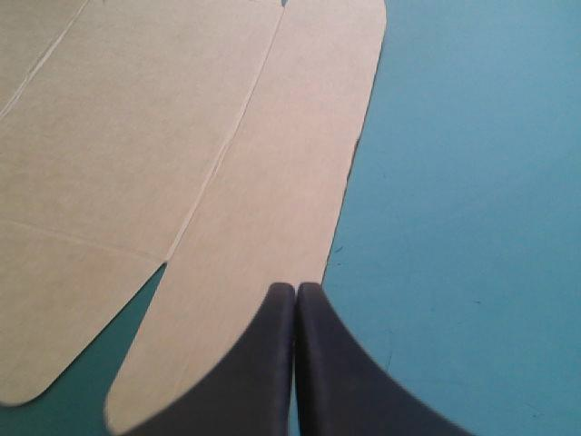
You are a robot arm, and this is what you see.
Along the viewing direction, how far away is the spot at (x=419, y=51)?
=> ~0.404m
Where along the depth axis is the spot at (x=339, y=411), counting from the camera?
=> ~0.065m
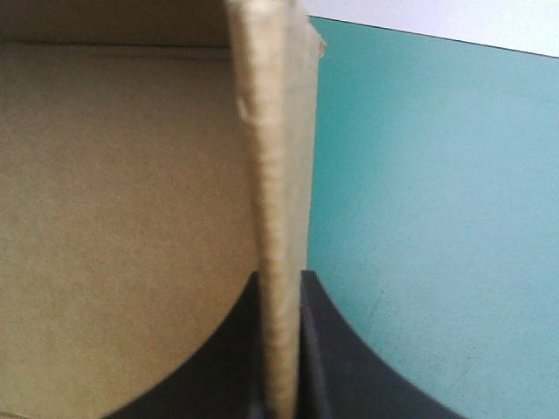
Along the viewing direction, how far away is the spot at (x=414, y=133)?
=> ~0.438m
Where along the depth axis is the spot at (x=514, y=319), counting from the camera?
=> ~0.348m
